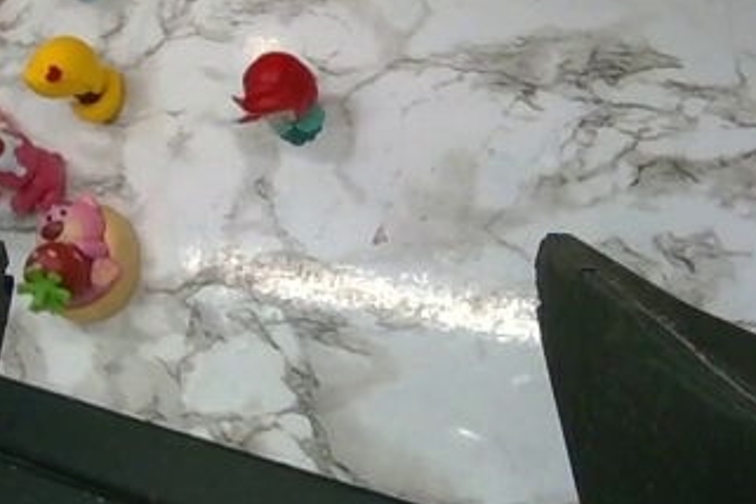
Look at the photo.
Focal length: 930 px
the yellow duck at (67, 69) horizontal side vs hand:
Left
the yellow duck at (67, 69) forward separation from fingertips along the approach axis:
26 centimetres
